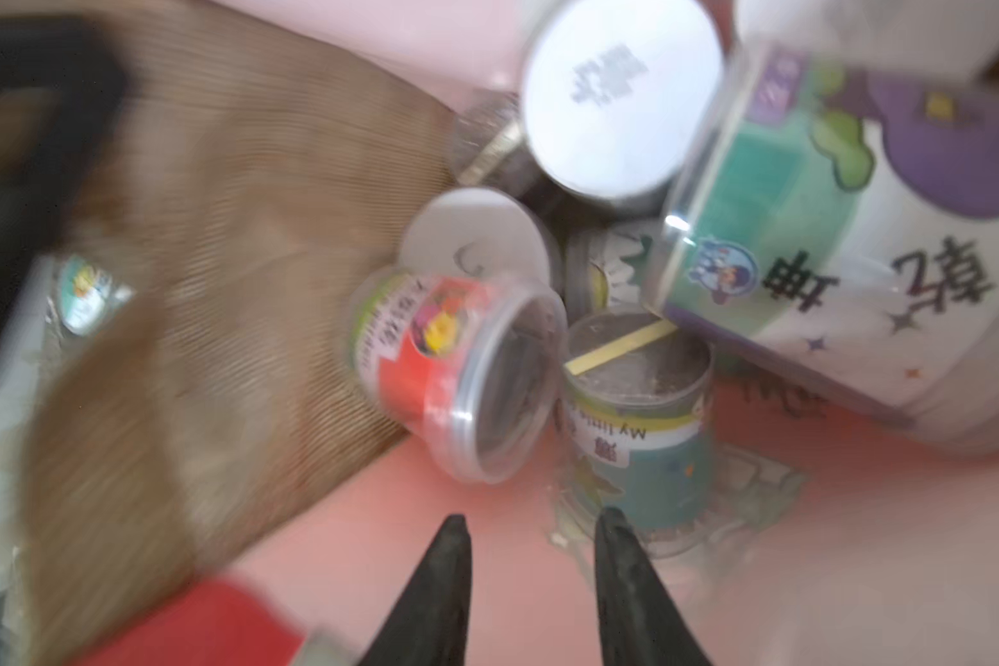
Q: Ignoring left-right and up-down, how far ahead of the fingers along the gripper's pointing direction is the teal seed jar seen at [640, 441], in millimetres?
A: 38 mm
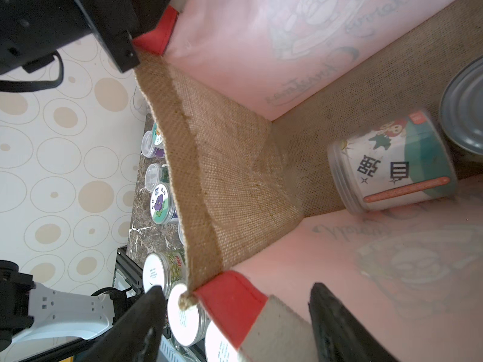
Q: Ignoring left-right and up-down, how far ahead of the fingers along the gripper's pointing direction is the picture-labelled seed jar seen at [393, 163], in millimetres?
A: 107 mm
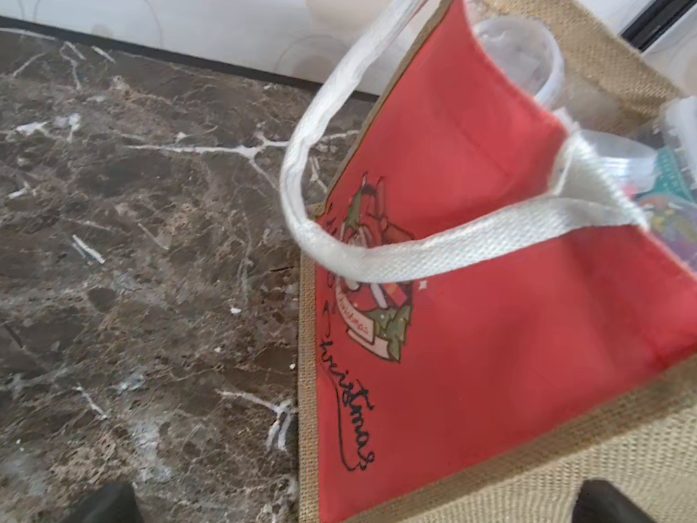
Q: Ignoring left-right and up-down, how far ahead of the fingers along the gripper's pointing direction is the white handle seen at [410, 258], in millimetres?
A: 89 mm
